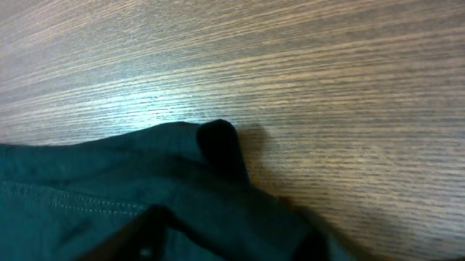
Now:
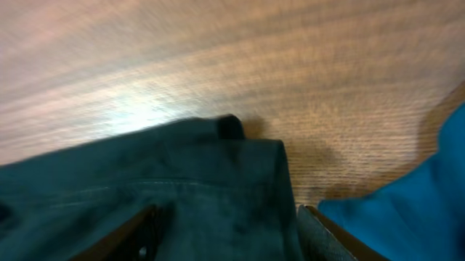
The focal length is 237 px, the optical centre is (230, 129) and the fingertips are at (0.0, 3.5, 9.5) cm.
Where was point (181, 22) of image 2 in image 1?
[192, 25]
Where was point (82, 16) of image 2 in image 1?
[84, 13]
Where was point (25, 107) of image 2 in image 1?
[16, 112]
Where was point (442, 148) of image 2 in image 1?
out of view
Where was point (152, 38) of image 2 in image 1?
[157, 42]
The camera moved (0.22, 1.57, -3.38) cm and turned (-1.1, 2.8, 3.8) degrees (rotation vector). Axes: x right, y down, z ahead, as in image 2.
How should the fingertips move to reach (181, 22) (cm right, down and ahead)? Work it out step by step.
In image 1: (192, 25)
Lens distortion: small
Corrected for the turn = (192, 25) rotated by (1.1, -2.8, -3.8) degrees = (173, 22)
Disparity in x = 173 − 181 = -8 px, too small to triangulate
Depth by eye ≈ 17.7 cm
Right of the camera = (x − centre x) × depth / focal length = (181 − 230) × 17.7 / 237 = -3.7 cm
Down from the camera = (y − centre y) × depth / focal length = (22 − 129) × 17.7 / 237 = -8.0 cm
Offset = (right, down, depth) − fingertips = (-3.7, -8.0, 17.7) − (0.0, 3.5, 9.5) = (-3.7, -11.5, 8.2) cm
Would the fingertips close on that exact spot? no
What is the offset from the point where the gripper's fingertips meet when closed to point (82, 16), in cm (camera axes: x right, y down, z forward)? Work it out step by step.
In image 1: (84, 13)
Lens distortion: small
Corrected for the turn = (84, 13) rotated by (1.1, -2.8, -3.8) degrees = (58, 14)
Disparity in x = 58 − 82 = -24 px
Pixels from centre = 58 − 230 = -172 px
Depth = (focal length × move right − pixels from centre × move ahead) / disparity = (237 × 0.22 − (-172) × (-3.38)) / (-24) = (52.14 − 581.36) / (-24) = -529.22 / (-24) = 22.1 cm
Right of the camera ≈ -14.0 cm
Down from the camera ≈ -10.7 cm
Offset = (right, down, depth) − fingertips = (-14.0, -10.7, 22.1) − (0.0, 3.5, 9.5) = (-14.0, -14.2, 12.6) cm
Would the fingertips close on that exact spot? no
